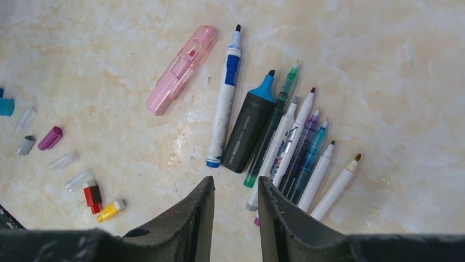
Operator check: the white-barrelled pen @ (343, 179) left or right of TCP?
Hmm, right.
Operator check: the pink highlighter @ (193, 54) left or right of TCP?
Hmm, left.
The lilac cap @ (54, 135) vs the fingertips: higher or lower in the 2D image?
The lilac cap @ (54, 135) is higher in the 2D image.
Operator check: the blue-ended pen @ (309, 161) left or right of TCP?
Hmm, right.
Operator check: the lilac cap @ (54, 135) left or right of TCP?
Hmm, left.
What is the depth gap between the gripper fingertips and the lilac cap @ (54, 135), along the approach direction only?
Roughly 0.151 metres ahead of the tips.
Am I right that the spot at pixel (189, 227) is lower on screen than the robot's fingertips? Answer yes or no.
Yes.
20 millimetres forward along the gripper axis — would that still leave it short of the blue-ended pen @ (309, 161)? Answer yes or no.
Yes
